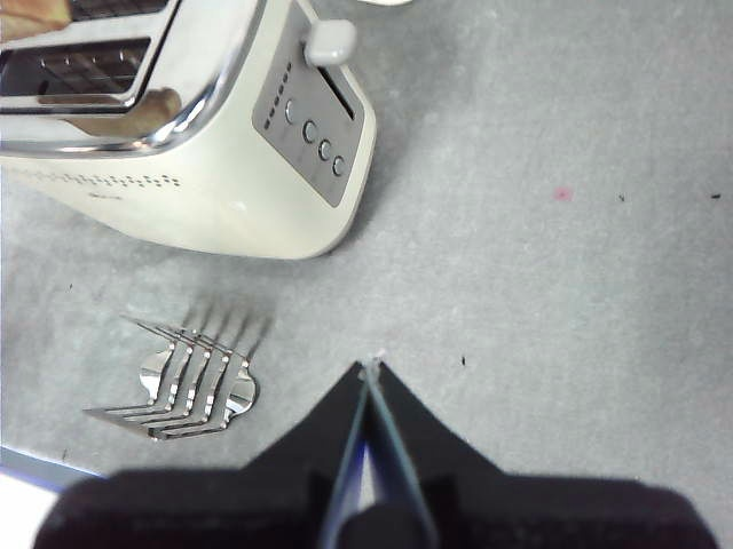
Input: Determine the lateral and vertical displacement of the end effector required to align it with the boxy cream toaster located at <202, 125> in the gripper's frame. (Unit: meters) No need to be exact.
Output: Aligning the claw with the boxy cream toaster located at <202, 125> in the gripper's frame takes 0.08 m to the left and 0.05 m up.
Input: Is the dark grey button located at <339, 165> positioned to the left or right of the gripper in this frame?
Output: Confirmed: left.
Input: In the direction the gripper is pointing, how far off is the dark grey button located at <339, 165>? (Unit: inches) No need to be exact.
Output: 10 in in the pointing direction.
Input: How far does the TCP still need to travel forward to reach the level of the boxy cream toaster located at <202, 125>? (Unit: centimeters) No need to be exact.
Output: Roughly 15 cm ahead of the tips.
